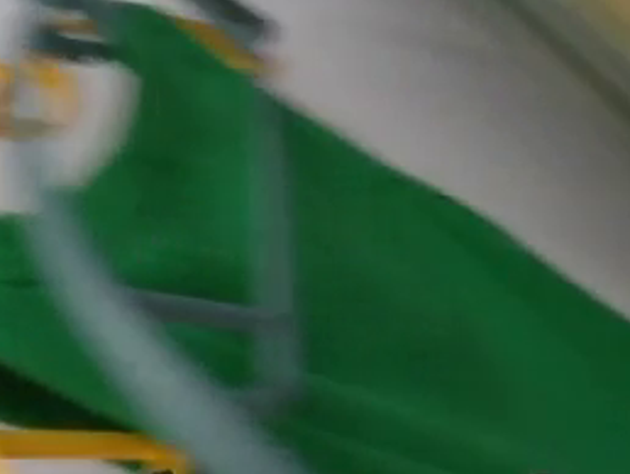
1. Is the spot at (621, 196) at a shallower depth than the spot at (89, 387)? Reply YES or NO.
NO
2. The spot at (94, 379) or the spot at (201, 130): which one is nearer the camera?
the spot at (94, 379)
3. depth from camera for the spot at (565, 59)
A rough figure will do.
approximately 23 inches
